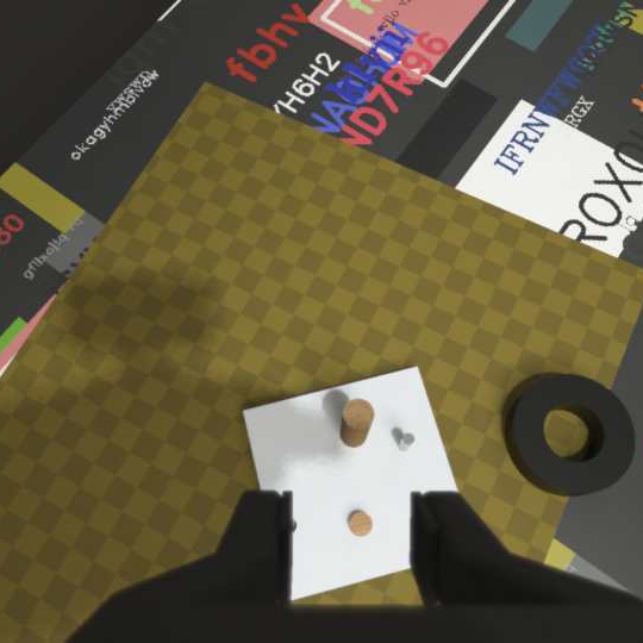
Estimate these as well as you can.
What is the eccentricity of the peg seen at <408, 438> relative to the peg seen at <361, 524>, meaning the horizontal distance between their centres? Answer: Roughly 4.8 centimeters.
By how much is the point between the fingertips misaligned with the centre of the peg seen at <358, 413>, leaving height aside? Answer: Roughly 6.1 centimeters.
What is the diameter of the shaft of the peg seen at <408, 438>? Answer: Roughly 0.6 centimeters.
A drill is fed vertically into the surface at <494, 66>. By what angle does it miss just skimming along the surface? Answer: Roughly 90 degrees.
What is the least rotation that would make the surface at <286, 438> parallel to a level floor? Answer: Roughly 0 degrees.
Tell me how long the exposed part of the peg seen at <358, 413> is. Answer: Roughly 5.3 centimeters.
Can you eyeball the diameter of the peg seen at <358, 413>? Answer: Roughly 1.5 centimeters.
